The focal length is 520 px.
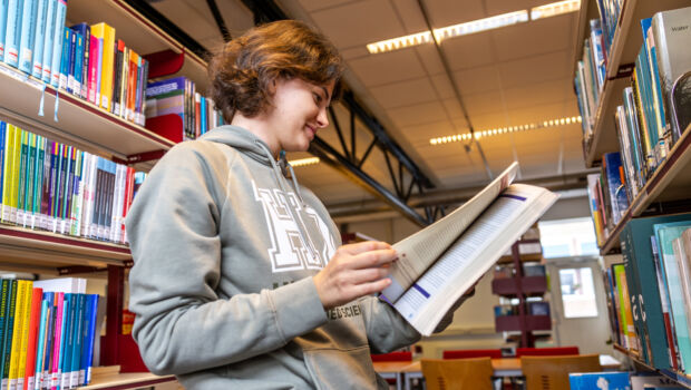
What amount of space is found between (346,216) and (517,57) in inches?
217

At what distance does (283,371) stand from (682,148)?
86cm

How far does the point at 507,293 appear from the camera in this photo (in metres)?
6.52

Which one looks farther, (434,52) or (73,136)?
(434,52)

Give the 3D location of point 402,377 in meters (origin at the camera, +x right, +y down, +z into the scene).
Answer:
(0.53, 1.69, 4.82)

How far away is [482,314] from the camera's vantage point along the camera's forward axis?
11086 mm

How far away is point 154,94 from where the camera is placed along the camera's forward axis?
2.37 metres

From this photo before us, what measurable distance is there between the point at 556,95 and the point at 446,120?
1306 mm

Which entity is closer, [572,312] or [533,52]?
[533,52]

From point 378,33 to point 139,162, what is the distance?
111 inches

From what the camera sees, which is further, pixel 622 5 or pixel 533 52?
pixel 533 52

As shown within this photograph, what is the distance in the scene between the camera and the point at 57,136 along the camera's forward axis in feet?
6.74

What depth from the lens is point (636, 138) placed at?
5.11 feet

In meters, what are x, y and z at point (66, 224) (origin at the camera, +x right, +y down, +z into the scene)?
(-0.89, 0.09, 1.66)

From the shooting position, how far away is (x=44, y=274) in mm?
2279

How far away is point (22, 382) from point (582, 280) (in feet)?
36.2

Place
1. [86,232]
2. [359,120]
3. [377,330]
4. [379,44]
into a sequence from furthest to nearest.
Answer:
[359,120], [379,44], [86,232], [377,330]

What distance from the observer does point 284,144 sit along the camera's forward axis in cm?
112

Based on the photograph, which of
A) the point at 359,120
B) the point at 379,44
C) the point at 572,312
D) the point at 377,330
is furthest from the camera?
the point at 572,312

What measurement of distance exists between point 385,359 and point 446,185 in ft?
15.3

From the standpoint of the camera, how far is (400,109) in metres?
6.11

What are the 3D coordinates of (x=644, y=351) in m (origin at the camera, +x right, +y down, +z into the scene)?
(0.87, 0.45, 1.50)

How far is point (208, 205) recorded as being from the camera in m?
0.84
